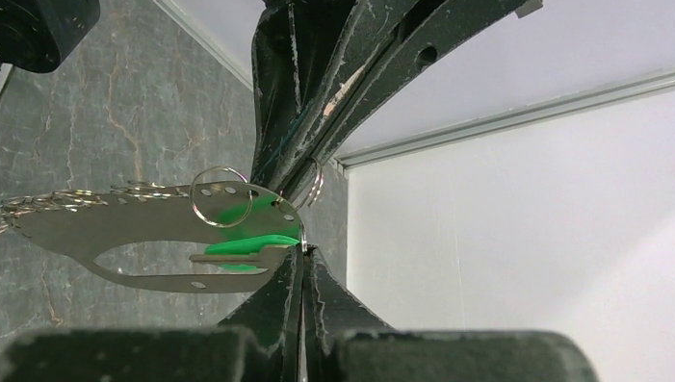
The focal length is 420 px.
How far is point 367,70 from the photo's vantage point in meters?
0.147

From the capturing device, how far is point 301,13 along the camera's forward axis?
16.7 cm

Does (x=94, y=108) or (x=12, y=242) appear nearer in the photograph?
(x=12, y=242)

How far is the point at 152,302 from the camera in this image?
0.466 metres

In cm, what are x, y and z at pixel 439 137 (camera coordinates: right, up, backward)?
(22.8, 12.0, -95.9)

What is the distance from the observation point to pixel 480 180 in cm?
89.8

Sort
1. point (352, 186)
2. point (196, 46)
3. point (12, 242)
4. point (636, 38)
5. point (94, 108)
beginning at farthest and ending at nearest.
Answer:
point (352, 186), point (636, 38), point (196, 46), point (94, 108), point (12, 242)

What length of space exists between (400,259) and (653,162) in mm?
483

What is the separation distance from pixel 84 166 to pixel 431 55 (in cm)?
40.7

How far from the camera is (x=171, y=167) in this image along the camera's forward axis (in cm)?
53.3

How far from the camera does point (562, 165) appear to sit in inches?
32.77

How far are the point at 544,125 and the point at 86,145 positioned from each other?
82.9 centimetres

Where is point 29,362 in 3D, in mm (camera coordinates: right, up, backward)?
(-24, -14, -31)

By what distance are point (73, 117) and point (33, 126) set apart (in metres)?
0.045

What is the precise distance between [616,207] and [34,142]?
87.2cm

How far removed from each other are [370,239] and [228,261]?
809mm

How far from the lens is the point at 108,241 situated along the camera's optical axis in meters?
0.180

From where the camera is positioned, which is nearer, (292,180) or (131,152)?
(292,180)

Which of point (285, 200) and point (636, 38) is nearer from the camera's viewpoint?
point (285, 200)

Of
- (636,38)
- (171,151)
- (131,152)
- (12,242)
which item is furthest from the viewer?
(636,38)

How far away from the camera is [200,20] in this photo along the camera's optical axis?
680 mm

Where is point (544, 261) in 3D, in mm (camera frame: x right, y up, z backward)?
(375, -129, -779)

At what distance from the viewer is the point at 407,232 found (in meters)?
0.929
